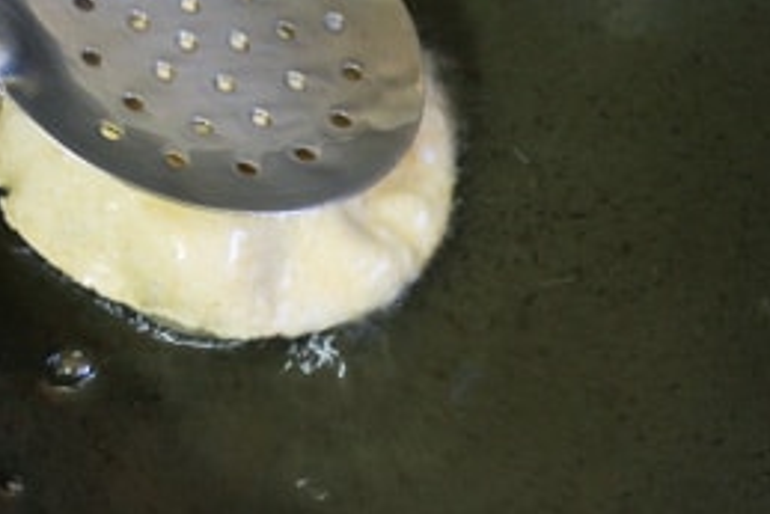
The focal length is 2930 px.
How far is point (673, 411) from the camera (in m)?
0.670
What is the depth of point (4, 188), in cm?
68.7
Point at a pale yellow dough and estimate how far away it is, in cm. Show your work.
Pixel: (224, 245)
Endpoints: (4, 215), (432, 251)
Apparent size = √((432 − 4)² + (251 − 215)²) = 430 px
Physical size ≈ 10.0 cm
Distance from the camera = focal length × physical size / apparent size = 2930 × 10.0 / 430 = 68.1 cm
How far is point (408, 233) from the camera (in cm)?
68.9
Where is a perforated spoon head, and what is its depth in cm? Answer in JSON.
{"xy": [194, 28], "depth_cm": 68.0}
